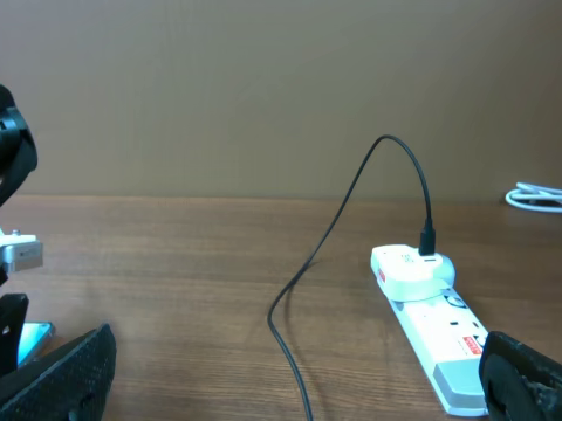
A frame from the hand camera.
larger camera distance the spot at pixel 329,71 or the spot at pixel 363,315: the spot at pixel 329,71
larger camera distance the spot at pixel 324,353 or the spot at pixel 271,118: the spot at pixel 271,118
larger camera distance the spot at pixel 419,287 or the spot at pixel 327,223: the spot at pixel 327,223
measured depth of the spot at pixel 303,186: 64 cm
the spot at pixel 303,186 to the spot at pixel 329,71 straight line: 19 cm
